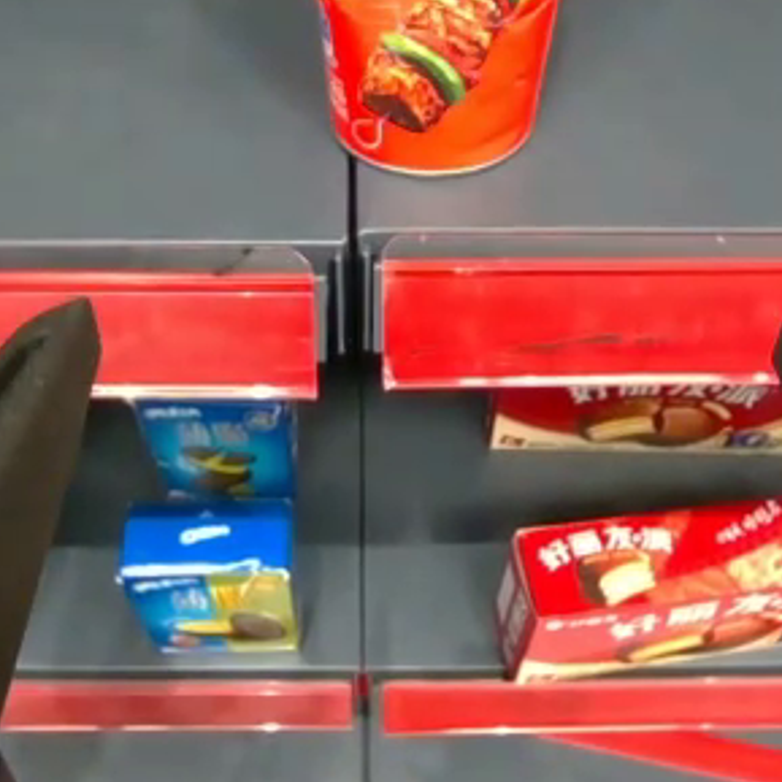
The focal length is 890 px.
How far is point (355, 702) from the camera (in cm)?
53.1
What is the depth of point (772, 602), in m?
0.479
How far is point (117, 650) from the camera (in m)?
0.526
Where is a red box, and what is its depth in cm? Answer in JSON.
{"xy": [658, 588], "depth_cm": 46.7}
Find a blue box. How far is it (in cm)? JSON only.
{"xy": [207, 553], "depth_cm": 45.7}
